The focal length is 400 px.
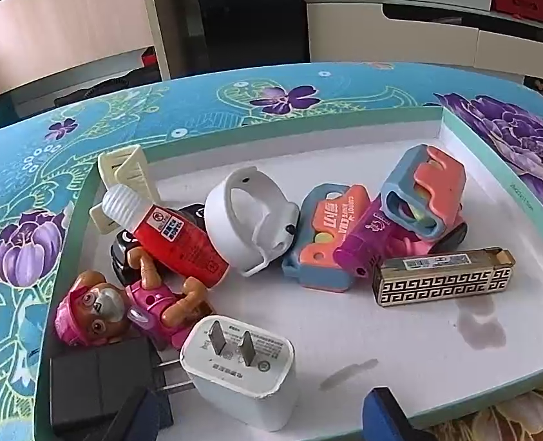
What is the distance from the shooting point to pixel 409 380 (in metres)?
0.16

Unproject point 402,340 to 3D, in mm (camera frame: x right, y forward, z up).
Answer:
(65, 179, -57)

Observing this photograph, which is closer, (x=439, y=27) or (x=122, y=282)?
(x=122, y=282)

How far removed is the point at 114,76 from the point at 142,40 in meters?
0.30

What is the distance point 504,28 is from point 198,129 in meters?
1.46

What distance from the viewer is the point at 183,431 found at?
0.504 feet

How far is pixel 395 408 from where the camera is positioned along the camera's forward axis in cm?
9.3

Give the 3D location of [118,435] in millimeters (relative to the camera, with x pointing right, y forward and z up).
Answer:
(-35, 75, -48)

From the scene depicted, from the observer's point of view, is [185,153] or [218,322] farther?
[185,153]

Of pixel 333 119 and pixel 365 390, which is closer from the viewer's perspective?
pixel 365 390

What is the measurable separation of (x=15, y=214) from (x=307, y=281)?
266mm

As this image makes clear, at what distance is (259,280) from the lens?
0.701ft

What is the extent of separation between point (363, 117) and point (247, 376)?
0.23 metres

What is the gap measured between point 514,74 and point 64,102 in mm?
1758

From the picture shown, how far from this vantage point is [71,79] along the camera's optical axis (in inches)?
59.57

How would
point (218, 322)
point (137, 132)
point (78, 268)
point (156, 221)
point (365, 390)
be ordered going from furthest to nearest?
point (137, 132) → point (78, 268) → point (156, 221) → point (365, 390) → point (218, 322)

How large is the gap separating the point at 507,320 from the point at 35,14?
5.361ft

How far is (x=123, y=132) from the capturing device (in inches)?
14.31

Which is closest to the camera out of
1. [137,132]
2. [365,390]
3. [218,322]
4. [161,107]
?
[218,322]

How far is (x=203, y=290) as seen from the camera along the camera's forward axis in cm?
18.5

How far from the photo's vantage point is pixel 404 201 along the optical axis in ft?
0.67

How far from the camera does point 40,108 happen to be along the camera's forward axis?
157.6 cm

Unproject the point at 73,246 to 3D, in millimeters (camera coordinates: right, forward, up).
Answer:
(-123, 224, -12)
